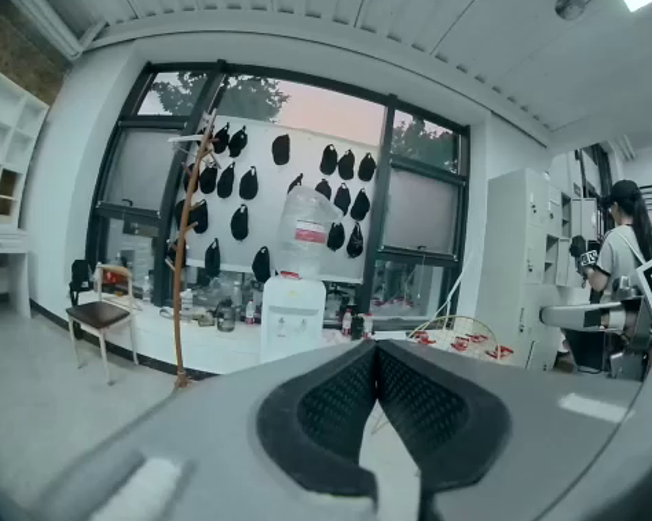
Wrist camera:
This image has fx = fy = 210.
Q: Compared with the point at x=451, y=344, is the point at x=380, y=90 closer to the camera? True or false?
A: False.
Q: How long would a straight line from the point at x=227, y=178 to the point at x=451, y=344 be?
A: 2.09 meters.
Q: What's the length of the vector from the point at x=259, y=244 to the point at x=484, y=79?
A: 2.61 meters.
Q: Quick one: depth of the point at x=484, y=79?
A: 1.18 meters.
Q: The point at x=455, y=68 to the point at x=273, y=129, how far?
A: 1.80 meters.
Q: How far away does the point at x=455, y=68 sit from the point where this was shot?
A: 1.21 meters.
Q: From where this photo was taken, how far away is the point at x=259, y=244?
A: 1.65 meters.
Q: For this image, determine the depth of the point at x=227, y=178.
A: 1.55 meters.
